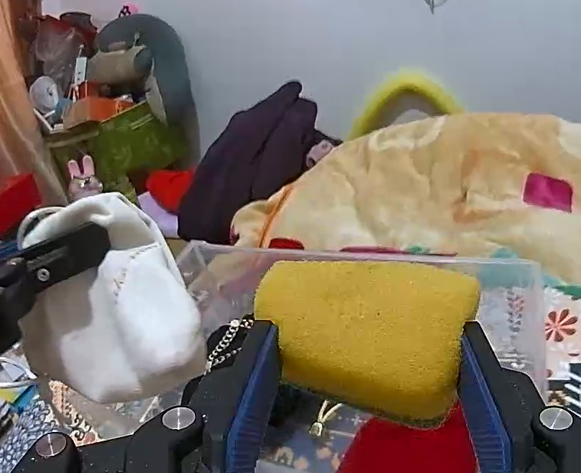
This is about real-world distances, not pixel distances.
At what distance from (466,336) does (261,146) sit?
2.876 feet

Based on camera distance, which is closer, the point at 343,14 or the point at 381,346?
the point at 381,346

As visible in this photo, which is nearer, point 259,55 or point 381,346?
point 381,346

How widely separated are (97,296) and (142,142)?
1.62 m

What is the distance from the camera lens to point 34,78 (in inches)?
68.98

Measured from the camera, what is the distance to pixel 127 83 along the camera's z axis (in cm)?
171.1

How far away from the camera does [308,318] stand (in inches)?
4.79

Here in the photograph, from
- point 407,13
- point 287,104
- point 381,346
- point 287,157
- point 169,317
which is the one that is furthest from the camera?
point 407,13

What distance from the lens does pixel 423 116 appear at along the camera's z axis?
59.08 inches

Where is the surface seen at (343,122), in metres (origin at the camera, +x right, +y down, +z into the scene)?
(0.195, -0.436, 1.654)

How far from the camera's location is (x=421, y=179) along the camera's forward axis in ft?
2.46

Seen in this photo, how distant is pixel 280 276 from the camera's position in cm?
13.2

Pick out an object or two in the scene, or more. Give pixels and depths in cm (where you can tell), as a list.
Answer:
- pouch [116,317]: 16.3 cm
- yellow sponge [367,325]: 11.6 cm
- clear plastic box [509,317]

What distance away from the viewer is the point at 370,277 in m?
0.12

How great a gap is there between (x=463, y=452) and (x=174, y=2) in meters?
1.89

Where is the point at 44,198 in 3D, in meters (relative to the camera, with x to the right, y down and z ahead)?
(-1.059, -0.152, 1.684)

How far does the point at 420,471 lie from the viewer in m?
0.21

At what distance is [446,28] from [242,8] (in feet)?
2.52
